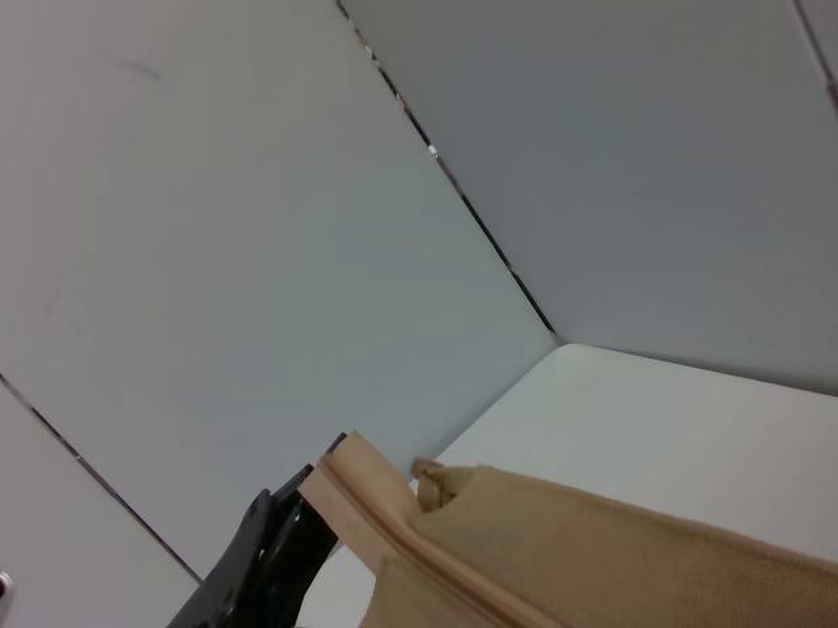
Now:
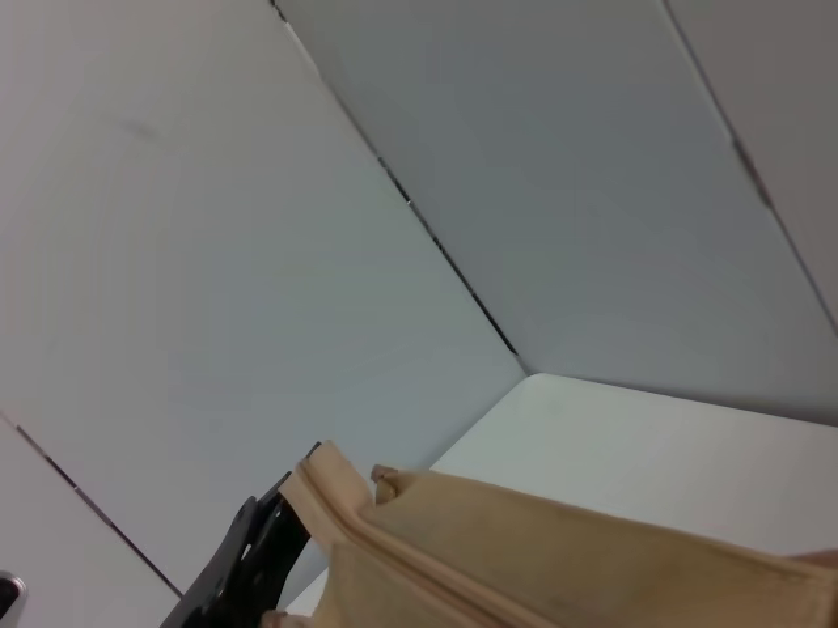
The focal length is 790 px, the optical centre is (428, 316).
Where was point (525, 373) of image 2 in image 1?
[556, 343]
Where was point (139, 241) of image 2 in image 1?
[144, 194]
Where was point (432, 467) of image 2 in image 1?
[455, 441]
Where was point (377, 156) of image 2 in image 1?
[402, 105]
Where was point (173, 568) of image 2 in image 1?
[181, 542]
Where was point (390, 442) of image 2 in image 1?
[411, 414]
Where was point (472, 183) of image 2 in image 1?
[508, 136]
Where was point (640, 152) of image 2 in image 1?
[712, 100]
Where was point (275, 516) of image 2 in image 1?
[294, 520]
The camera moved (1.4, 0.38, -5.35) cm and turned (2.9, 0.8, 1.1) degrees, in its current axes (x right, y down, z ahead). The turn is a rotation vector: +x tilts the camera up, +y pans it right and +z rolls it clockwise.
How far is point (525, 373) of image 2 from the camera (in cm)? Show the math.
Match in image 1: (556, 343)
Lens distortion: small
Without the rotation = (556, 343) rotated by (-2.9, -0.8, -1.1) degrees = (546, 381)
Disparity in x = 546 − 525 = 21 px
Pixels from centre = 546 − 428 = 118 px
Depth = (focal length × move right − pixels from centre × move ahead) ÷ disparity = (790 × 1.4 − 118 × (-5.35)) ÷ 21 = (1106 − (-631.3)) ÷ 21 = 1737.3 ÷ 21 = 82.7 cm
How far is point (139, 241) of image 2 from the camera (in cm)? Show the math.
Match in image 1: (144, 194)
Lens distortion: small
Without the rotation = (144, 194) rotated by (-2.9, -0.8, -1.1) degrees = (131, 240)
Disparity in x = 131 − 139 = -8 px, too small to triangulate
Depth by eye ≈ 70.7 cm
